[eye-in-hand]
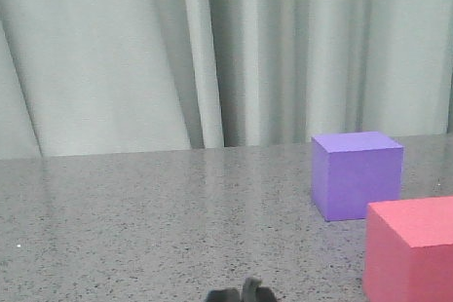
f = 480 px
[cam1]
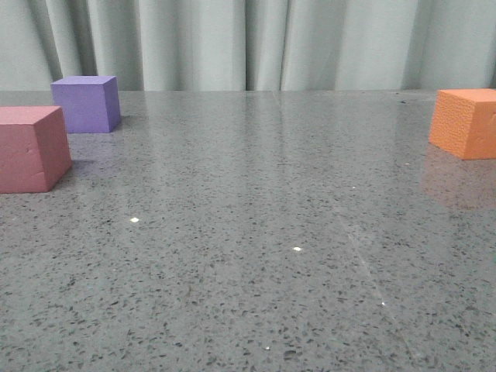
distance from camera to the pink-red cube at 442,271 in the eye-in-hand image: 22.6 cm
